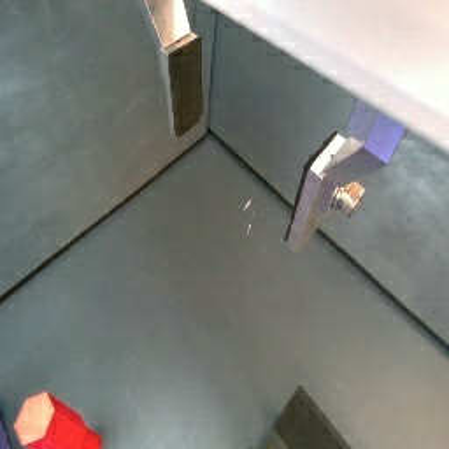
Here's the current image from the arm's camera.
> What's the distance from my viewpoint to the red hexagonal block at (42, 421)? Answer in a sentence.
The depth of the red hexagonal block at (42, 421) is 16.5 centimetres.
